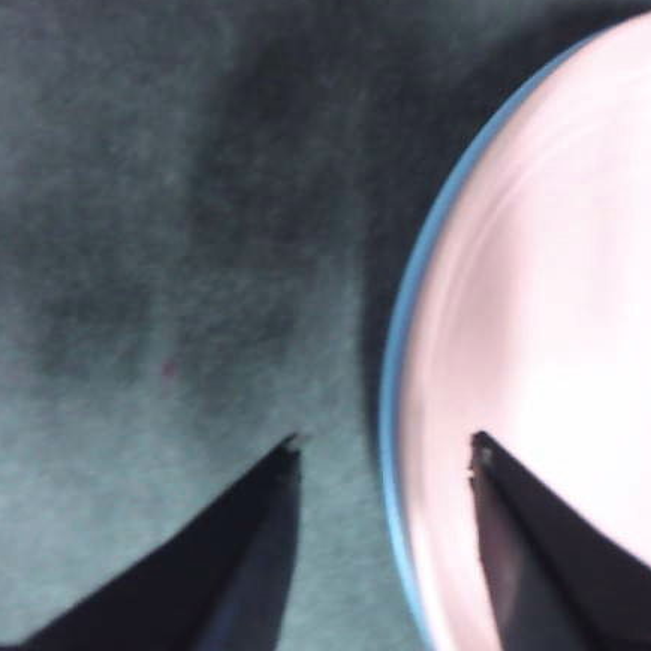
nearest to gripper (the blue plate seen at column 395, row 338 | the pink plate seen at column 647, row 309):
The blue plate.
